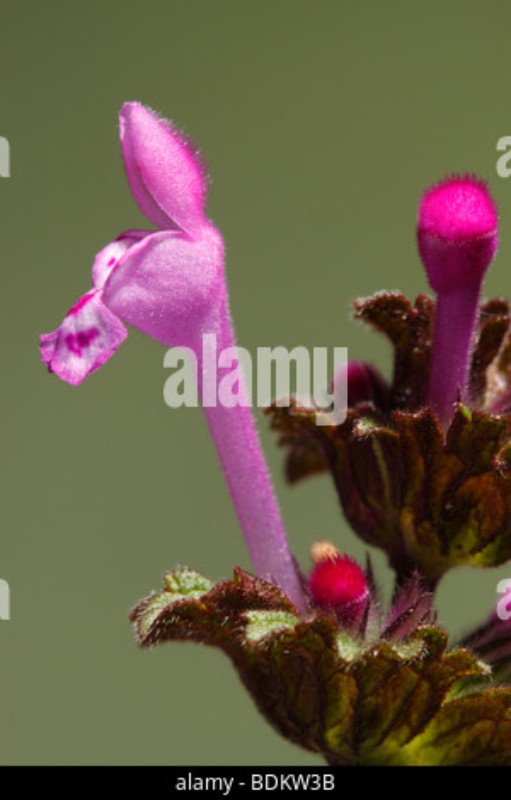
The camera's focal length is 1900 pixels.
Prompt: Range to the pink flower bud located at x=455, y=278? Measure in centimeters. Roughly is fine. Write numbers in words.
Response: six centimetres

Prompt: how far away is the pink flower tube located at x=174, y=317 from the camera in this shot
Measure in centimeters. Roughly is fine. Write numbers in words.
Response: six centimetres

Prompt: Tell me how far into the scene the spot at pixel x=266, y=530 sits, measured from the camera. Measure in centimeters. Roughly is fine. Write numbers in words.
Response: six centimetres

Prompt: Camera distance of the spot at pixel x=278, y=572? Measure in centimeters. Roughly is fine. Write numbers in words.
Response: six centimetres

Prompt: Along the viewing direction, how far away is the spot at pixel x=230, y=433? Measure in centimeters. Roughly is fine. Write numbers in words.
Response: six centimetres

